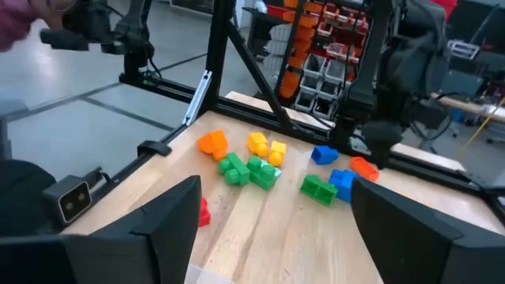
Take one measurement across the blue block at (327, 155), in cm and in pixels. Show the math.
Actual size ≈ 6.0 cm
Endpoints: (312, 155), (338, 155)
Size in the image = 338 - 312 = 26 px
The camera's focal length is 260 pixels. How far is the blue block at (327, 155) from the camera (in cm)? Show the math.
Depth = focal length * actual size / size in the image = 260 * 6.0 / 26 = 60.0 cm
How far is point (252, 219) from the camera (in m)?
0.41
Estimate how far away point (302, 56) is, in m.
2.49
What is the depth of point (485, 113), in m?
1.75
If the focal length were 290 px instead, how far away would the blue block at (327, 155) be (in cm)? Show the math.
Depth = focal length * actual size / size in the image = 290 * 6.0 / 26 = 66.9 cm
